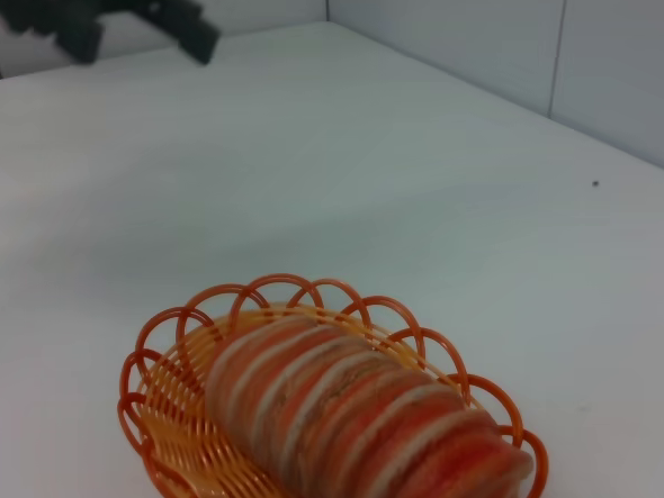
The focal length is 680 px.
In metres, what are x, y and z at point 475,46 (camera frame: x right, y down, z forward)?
(0.138, -0.196, 0.665)

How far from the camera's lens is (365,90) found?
2.258ft

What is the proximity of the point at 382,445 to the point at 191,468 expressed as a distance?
0.290ft

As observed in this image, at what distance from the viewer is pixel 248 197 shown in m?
0.505

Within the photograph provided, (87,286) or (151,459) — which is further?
(87,286)

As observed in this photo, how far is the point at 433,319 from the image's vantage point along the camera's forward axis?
371 mm

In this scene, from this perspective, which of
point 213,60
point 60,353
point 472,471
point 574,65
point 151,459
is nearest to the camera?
point 472,471

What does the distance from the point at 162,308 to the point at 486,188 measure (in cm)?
24.7

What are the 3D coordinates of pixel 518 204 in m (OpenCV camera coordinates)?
(0.129, -0.031, 0.475)

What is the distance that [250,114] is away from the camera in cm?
64.8

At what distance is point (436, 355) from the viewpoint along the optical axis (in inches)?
13.49

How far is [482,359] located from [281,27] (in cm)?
67.3

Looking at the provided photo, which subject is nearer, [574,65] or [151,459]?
[151,459]

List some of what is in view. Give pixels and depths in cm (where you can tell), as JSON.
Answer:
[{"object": "basket", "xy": [177, 403], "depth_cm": 30.0}, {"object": "bread", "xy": [367, 425]}]

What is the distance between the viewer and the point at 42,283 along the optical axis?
0.422 meters

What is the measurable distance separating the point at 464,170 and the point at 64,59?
0.524 m

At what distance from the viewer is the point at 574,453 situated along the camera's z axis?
289mm

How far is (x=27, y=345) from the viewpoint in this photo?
37.1 centimetres
